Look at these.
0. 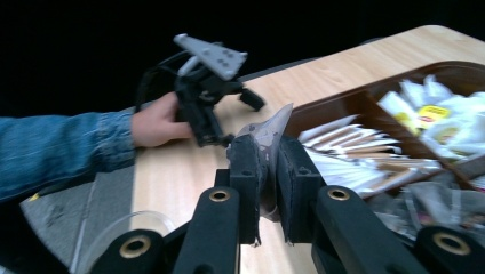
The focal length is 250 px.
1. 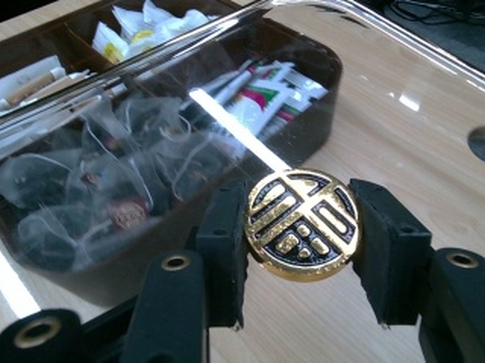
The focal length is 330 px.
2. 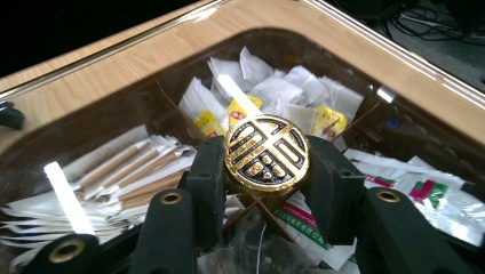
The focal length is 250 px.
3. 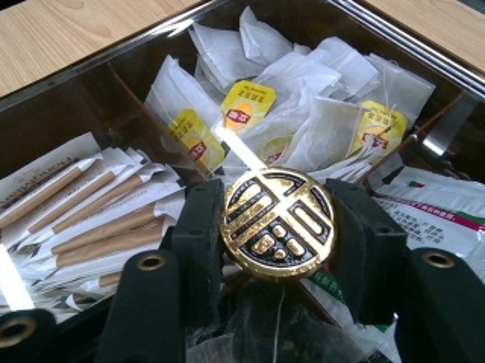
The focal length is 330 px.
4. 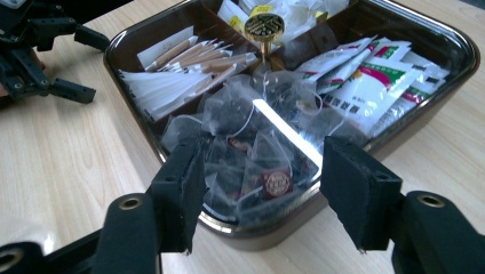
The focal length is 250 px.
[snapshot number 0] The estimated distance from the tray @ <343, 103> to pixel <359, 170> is 4 in.
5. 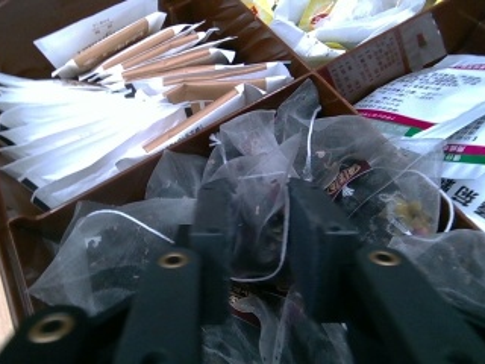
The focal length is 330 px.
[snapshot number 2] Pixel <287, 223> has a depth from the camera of 6 in.
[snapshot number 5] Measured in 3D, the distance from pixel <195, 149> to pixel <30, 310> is 3 in.
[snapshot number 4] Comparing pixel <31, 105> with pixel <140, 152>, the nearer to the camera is pixel <140, 152>.
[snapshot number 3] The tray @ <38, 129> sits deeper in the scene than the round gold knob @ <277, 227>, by 3 in.
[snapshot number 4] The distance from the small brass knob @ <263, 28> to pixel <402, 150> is 6 in.
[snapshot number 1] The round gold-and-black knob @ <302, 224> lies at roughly 3 in from the camera.
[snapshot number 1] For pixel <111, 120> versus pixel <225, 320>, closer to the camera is pixel <225, 320>.
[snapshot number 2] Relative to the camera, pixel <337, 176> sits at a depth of 3 in.
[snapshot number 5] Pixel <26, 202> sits 4 in from the camera.
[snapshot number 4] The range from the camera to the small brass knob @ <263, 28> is 8 in.
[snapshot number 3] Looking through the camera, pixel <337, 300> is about 5 in away.
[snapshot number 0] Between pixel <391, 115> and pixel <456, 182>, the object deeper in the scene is pixel <391, 115>.
